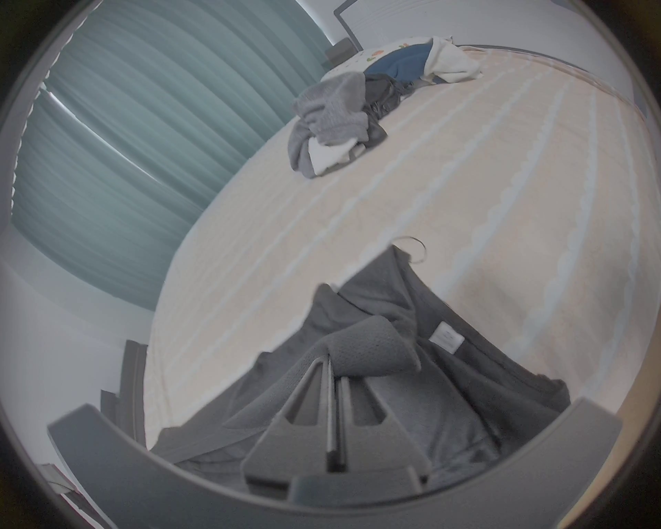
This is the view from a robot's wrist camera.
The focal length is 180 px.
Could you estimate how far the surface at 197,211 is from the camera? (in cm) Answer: Its depth is about 126.5cm.
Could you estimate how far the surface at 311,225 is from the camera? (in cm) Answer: Its depth is about 26.5cm.
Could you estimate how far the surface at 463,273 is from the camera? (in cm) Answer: Its depth is about 12.7cm.
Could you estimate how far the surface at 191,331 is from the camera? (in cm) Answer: Its depth is about 36.7cm.
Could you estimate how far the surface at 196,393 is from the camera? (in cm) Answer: Its depth is about 25.8cm.
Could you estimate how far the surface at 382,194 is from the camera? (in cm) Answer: Its depth is about 21.4cm.
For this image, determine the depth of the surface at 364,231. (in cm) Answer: It's roughly 20.3cm from the lens.
